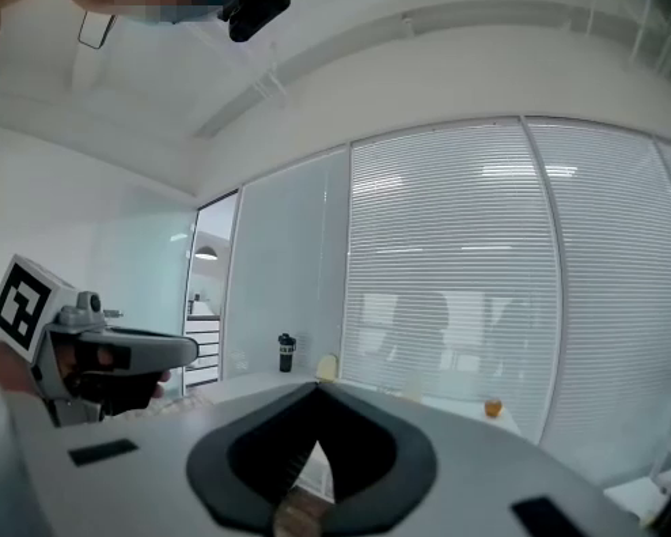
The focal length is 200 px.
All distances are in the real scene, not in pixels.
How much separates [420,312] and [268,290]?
1.007m

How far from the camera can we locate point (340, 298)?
1.145 m

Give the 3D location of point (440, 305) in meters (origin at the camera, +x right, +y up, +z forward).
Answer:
(0.497, -0.168, 0.898)

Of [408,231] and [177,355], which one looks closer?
[177,355]

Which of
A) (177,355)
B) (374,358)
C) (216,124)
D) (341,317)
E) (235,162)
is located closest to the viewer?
(177,355)

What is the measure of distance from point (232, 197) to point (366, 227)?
1.657m

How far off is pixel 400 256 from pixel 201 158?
2955mm

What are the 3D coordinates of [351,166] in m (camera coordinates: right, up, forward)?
(0.103, 0.668, 1.275)

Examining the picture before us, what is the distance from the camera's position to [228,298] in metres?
1.599

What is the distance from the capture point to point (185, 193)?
2104 mm

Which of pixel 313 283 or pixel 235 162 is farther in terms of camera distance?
pixel 235 162

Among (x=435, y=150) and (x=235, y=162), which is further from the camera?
(x=235, y=162)

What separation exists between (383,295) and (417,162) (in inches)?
31.01

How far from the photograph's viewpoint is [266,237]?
1.512 meters

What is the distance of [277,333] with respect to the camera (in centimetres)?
130.1

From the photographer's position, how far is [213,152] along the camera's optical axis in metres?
2.329

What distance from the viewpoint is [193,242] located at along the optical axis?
7.132 ft

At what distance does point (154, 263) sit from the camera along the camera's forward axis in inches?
71.52

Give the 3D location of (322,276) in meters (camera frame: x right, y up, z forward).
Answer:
(-0.078, -0.048, 1.224)

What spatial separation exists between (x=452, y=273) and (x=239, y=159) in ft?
7.298

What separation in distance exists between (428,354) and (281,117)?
7.486 ft

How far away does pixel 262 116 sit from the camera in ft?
6.304

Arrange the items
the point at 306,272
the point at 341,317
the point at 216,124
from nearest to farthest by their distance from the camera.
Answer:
the point at 341,317 → the point at 306,272 → the point at 216,124
